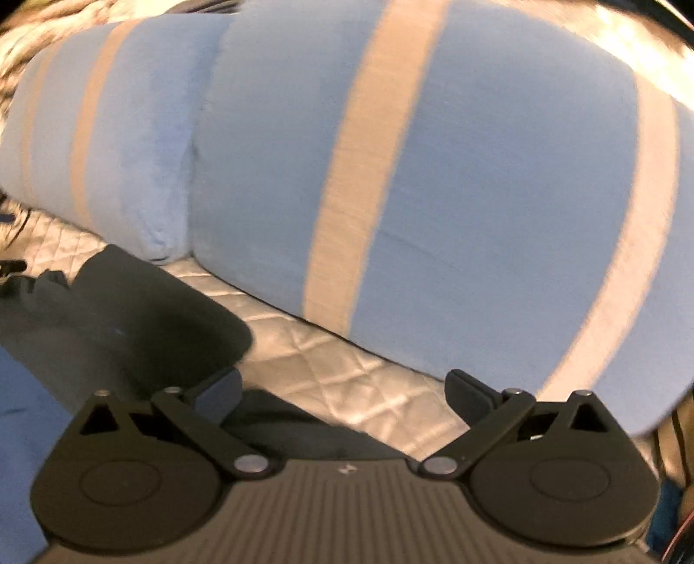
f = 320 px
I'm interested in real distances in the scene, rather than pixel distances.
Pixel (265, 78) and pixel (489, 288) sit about 0.242m from each other.
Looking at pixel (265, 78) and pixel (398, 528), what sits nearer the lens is pixel (398, 528).
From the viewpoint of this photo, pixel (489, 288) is 0.216m away.
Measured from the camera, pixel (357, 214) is 0.229m away.
